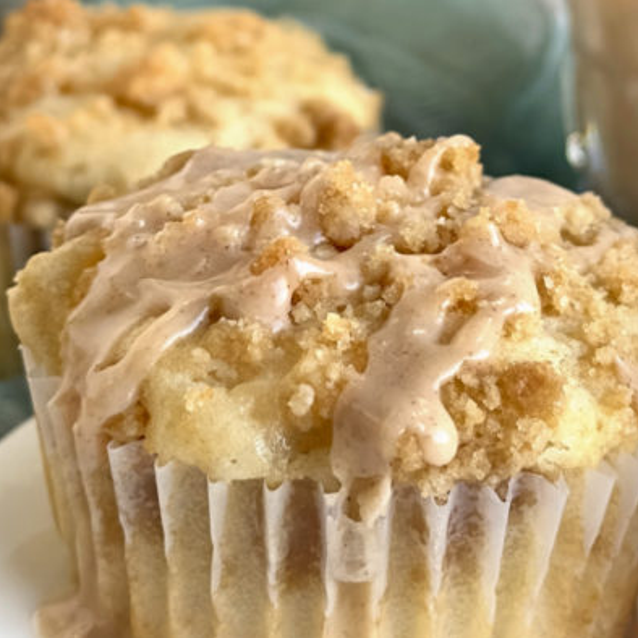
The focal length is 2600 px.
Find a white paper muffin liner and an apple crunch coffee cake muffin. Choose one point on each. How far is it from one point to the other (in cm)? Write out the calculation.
White paper muffin liner: at (363, 590), depth ≈ 28.7 cm
Apple crunch coffee cake muffin: at (358, 434), depth ≈ 27.5 cm
Gap in the image plane ≈ 1.9 cm
Depth gap = 28.7 − 27.5 = 1.2 cm
Straight-line distance = √(gap in the image plane² + depth gap²) = √(1.9² + 1.2²) = 2.2 cm
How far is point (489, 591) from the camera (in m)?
0.29
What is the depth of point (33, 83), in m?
0.40
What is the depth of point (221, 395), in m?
0.28
